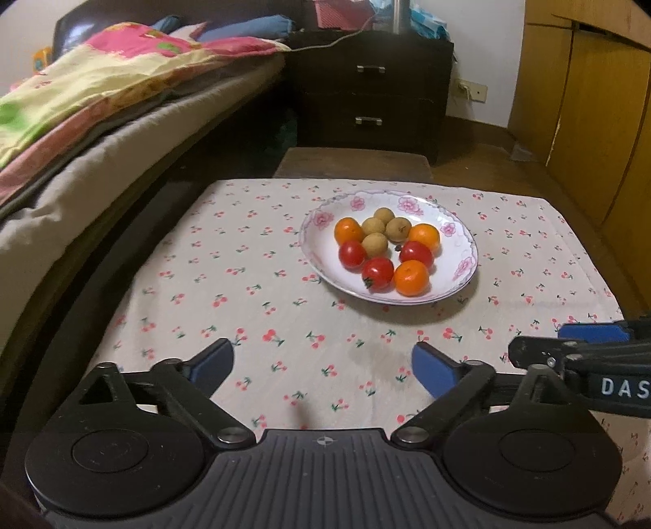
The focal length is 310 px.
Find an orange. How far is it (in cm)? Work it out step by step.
Position in the image: (410, 276)
Opposite edges: (394, 281), (429, 275)
Apparent span = √((429 - 394)² + (281 - 275)²) = 36 px
Actual span ≈ 3.3 cm
Distance from the camera = focal length × actual span / apparent span = 310 × 3.3 / 36 = 28.4 cm
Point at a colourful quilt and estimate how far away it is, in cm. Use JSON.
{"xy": [125, 65], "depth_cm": 32.8}
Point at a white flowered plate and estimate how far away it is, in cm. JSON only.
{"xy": [455, 265], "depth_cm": 29.9}
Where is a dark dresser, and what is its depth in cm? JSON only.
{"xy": [376, 88], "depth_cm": 90.0}
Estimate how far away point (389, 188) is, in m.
0.43
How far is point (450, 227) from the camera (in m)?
0.33
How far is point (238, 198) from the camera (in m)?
0.42
